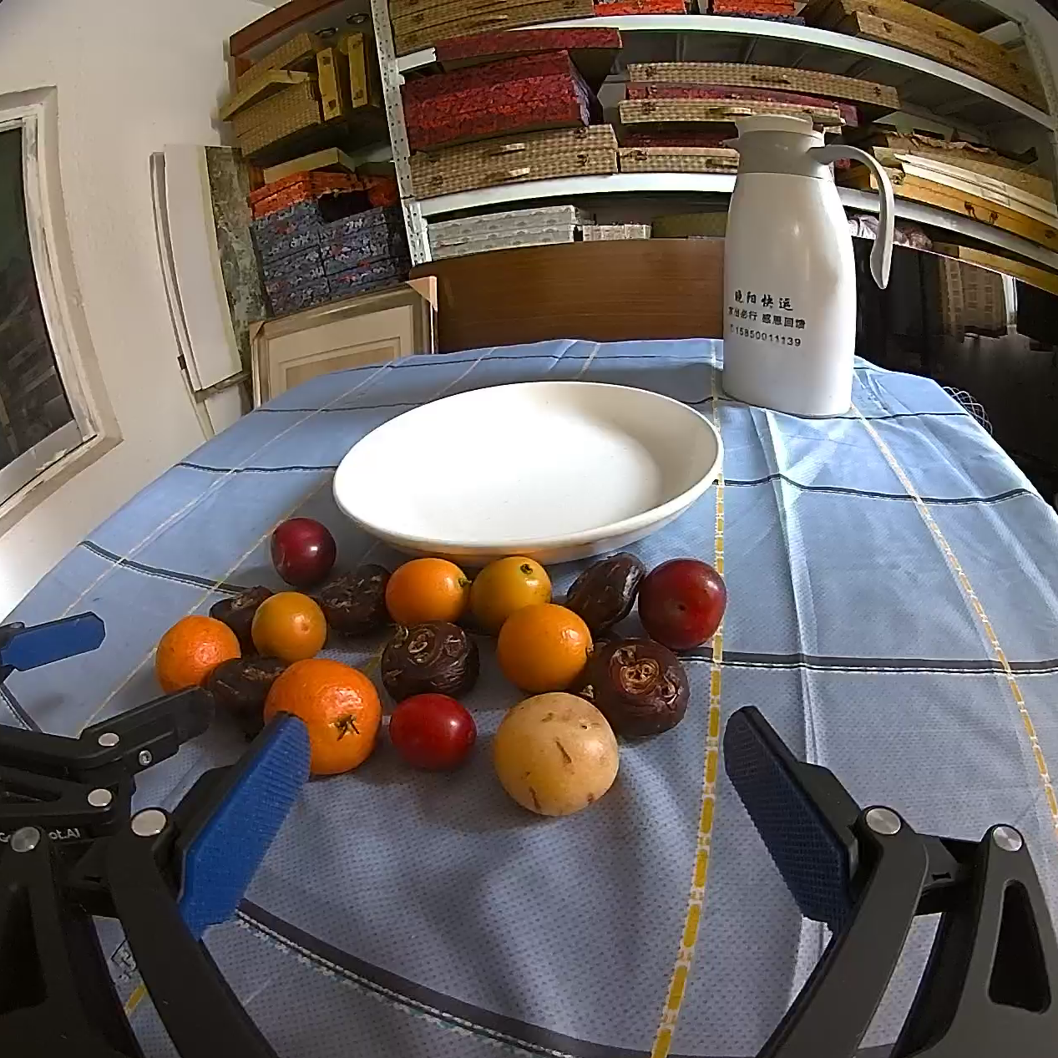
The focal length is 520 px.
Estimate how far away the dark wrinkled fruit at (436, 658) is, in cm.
22.2
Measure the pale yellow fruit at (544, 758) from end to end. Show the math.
True span: about 4.0 cm
Edge pixels: (500, 780), (610, 726)
Span in the image = sqrt((610 - 500)^2 + (780 - 726)^2) = 123 px
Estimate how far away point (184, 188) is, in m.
0.965
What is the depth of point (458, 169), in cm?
101.4
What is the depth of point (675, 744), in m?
0.180
